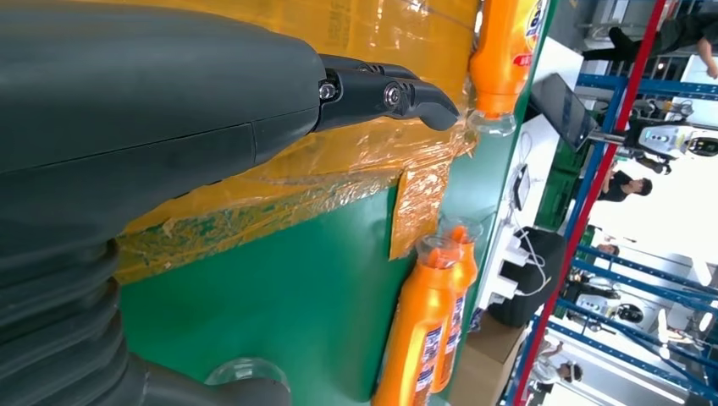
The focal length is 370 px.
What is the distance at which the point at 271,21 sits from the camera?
227 mm
